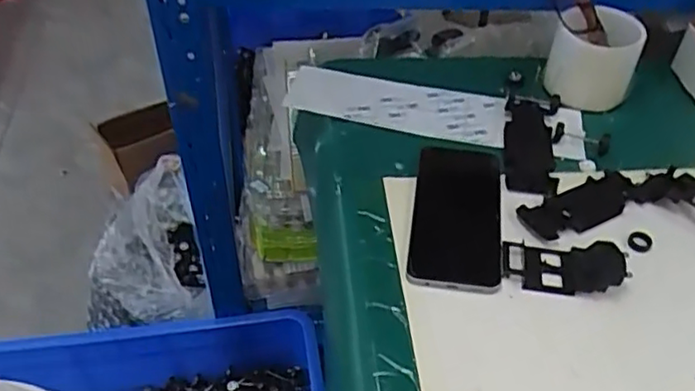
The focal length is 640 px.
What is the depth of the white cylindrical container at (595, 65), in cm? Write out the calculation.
Opposite edges: (609, 6), (578, 110)
True size ~ 11.2 cm
Apparent size = sqrt((609 - 578)**2 + (110 - 6)**2) = 109 px
Depth = focal length * true size / apparent size = 640 * 11.2 / 109 = 65.8 cm
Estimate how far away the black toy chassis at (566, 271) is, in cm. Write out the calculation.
Opposite edges: (502, 270), (628, 269)
True size ~ 10.0 cm
Apparent size = sqrt((628 - 502)**2 + (270 - 269)**2) = 126 px
Depth = focal length * true size / apparent size = 640 * 10.0 / 126 = 50.8 cm
